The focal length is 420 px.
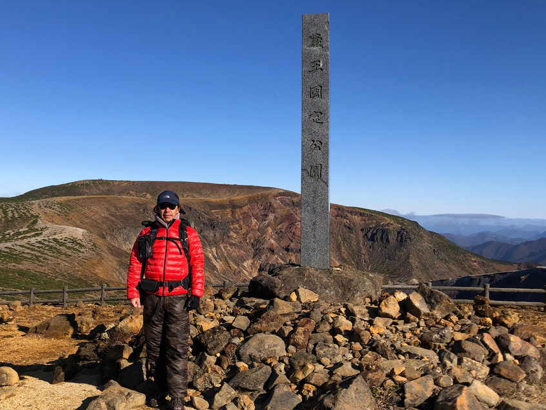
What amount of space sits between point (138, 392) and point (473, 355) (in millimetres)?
4377

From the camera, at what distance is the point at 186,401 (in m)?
5.15

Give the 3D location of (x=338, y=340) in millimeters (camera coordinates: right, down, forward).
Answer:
(910, 1915, 6003)

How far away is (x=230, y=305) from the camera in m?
7.76

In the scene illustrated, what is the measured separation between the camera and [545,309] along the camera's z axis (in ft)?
36.9

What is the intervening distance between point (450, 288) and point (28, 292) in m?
13.9

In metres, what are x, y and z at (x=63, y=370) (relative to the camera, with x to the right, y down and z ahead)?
(-3.11, 2.45, 6.01)

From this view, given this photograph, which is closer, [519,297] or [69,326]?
[69,326]

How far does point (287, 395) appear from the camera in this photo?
5.06m

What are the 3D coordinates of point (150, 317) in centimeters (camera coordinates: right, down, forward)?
(-148, 134, 495)

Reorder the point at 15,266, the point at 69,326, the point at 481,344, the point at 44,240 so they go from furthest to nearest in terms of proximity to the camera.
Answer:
1. the point at 44,240
2. the point at 15,266
3. the point at 69,326
4. the point at 481,344

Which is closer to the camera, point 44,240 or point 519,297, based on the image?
point 519,297

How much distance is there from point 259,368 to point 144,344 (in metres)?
2.06

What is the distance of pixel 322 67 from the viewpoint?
8.51m

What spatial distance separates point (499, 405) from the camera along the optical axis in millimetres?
5062

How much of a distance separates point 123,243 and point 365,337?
5578 cm

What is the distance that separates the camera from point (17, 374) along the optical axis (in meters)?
5.90

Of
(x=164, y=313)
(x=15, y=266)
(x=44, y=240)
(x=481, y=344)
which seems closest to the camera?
(x=164, y=313)

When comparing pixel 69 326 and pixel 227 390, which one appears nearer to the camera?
pixel 227 390

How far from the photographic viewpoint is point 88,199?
6594 cm

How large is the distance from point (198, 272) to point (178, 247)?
0.37 meters

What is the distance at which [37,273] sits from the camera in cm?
3038

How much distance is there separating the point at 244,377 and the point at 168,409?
102 cm
